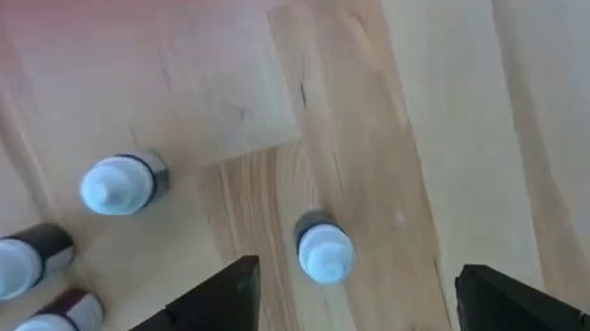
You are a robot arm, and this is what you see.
From the end effector fingertips to the white cap located at (326, 246) it is 2.3 centimetres.
With respect to the gripper tips, the lateral displacement of the bottle located at (13, 262) is 10.2 centimetres to the left.
Along the gripper's pointing direction, the bottle located at (13, 262) lies ahead of the fingertips by 1.3 centimetres.
